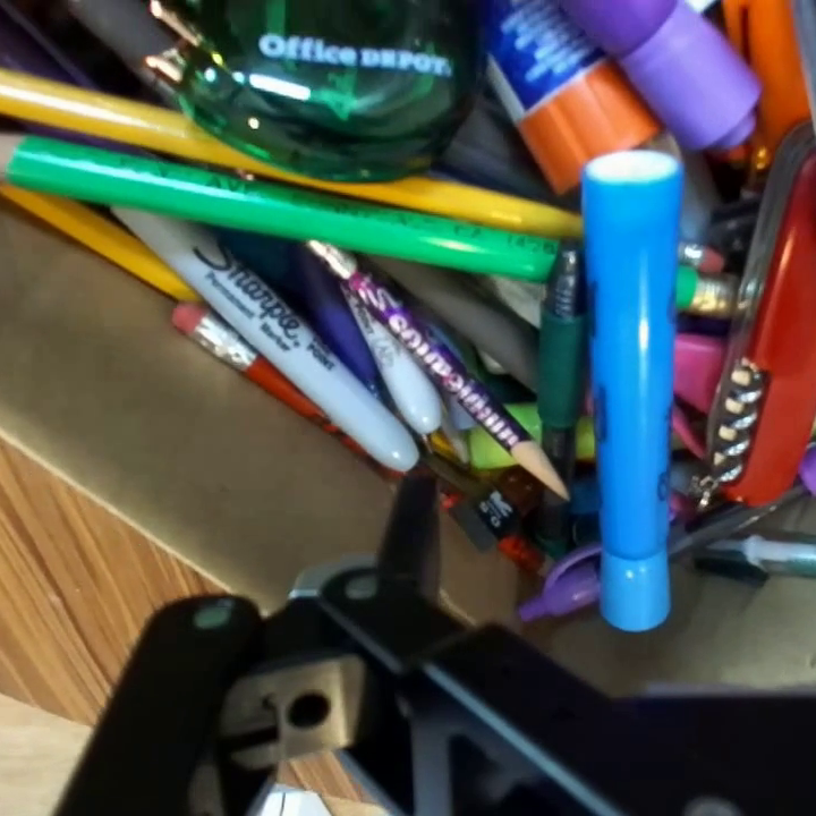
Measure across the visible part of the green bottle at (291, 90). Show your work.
Actual size ≈ 5.0 cm
Edges: (175, 90), (473, 90)
Apparent size = 473 - 175 = 298 px
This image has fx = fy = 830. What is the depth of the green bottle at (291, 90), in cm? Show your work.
Distance from the camera = focal length · actual size / apparent size = 830 · 5.0 / 298 = 13.9 cm
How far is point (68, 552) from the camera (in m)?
0.29
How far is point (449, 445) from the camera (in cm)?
22.0
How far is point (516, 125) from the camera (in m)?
0.17
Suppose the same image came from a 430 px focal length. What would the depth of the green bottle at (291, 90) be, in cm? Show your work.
Distance from the camera = focal length · actual size / apparent size = 430 · 5.0 / 298 = 7.2 cm
